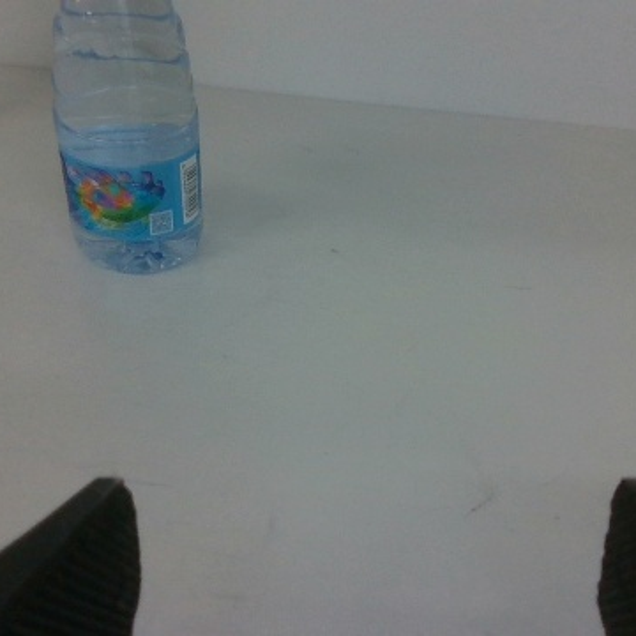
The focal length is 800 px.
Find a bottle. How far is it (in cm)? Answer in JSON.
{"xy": [128, 131], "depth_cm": 35.9}
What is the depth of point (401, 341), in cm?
37.5
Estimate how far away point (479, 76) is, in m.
0.592
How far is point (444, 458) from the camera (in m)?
0.317
